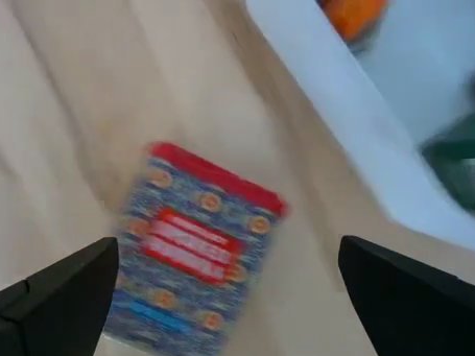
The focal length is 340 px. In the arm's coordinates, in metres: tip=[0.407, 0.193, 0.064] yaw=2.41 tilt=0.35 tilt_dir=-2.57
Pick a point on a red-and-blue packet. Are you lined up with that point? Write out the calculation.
Red-and-blue packet: pixel (195, 254)
Where the gripper would land: (217, 237)
Error right in the image: about -0.009 m
Error up in the image: about -0.007 m
Image right, in the arm's axes = (cos(yaw), sin(yaw)) = (cos(2.41), sin(2.41)) = (-0.744, 0.668)
Image up, in the arm's axes = (-sin(yaw), cos(yaw)) = (-0.668, -0.744)
Move = error right * image right + error up * image up = -0.009 * (-0.744, 0.668) + (-0.007) * (-0.668, -0.744) = (0.011, -0.001) m
Goal = tip + move = (0.407, 0.193) + (0.011, -0.001) = (0.418, 0.192) m
Distance to move = sqrt(0.011^2 + (-0.001)^2) = 0.011 m
Lined up (within 0.02 m)? 0.011 < 0.02, so yes
